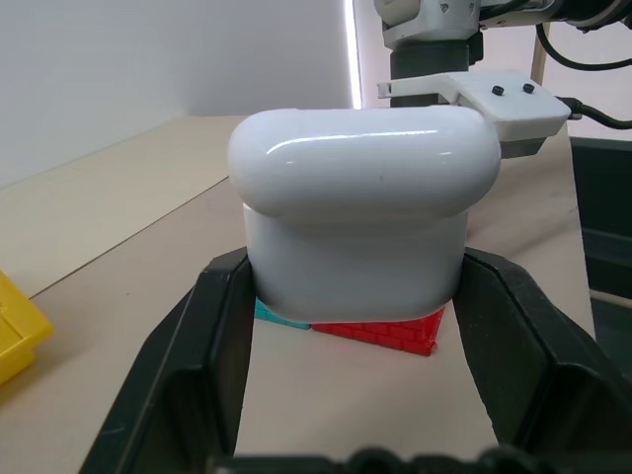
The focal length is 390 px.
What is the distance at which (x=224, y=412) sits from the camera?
2.63 inches

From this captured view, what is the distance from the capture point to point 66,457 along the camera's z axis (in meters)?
0.178

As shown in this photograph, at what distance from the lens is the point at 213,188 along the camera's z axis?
471 millimetres

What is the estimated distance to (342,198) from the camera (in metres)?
0.071

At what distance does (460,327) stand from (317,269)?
3.6 centimetres

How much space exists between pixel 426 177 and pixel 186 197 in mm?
426

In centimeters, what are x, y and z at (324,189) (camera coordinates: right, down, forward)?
(0.2, -0.9, 7.0)

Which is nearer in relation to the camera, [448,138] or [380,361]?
[448,138]

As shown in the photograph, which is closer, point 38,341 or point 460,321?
point 460,321

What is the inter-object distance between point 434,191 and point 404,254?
0.060 feet

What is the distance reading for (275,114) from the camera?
0.247 feet

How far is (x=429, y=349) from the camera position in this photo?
199 mm

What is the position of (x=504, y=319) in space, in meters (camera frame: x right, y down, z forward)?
(0.034, 0.015, 0.070)

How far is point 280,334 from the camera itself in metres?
0.232

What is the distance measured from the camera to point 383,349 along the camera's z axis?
0.210 m

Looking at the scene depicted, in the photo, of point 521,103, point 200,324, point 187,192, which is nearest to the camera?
point 200,324

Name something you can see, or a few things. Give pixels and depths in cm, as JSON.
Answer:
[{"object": "case", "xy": [360, 211], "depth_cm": 7.3}]
